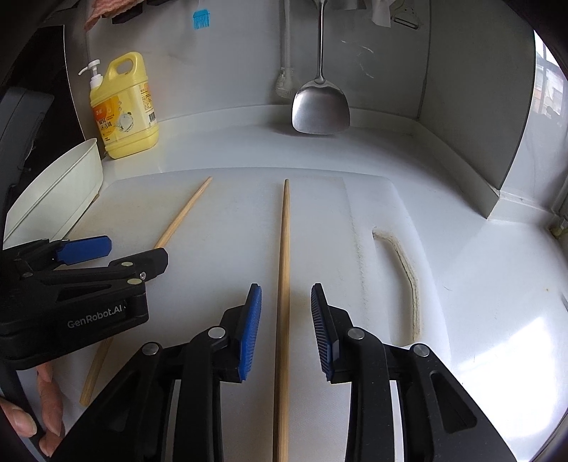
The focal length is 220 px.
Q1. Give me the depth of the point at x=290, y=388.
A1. 9.6 centimetres.

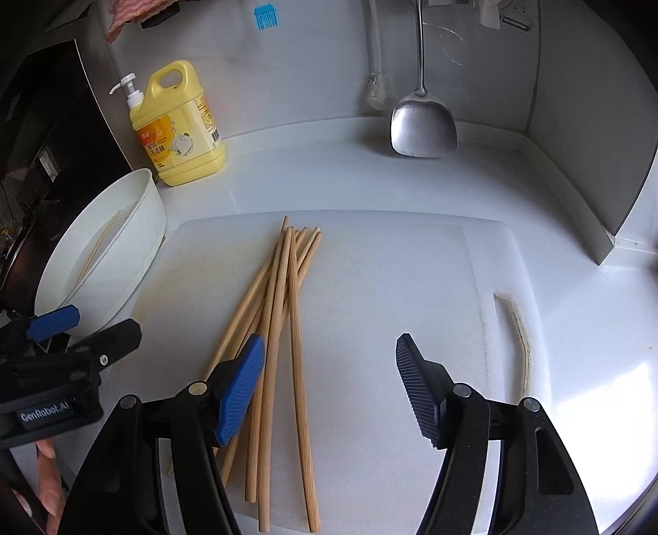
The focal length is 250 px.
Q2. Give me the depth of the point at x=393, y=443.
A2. 12.9 centimetres.

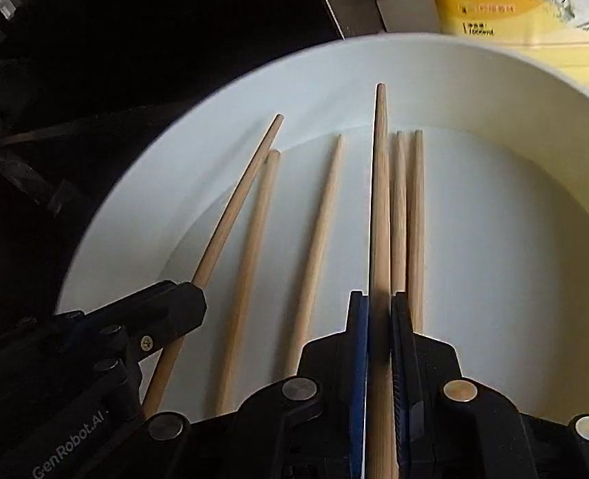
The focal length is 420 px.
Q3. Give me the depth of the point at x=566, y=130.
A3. 14.8 centimetres.

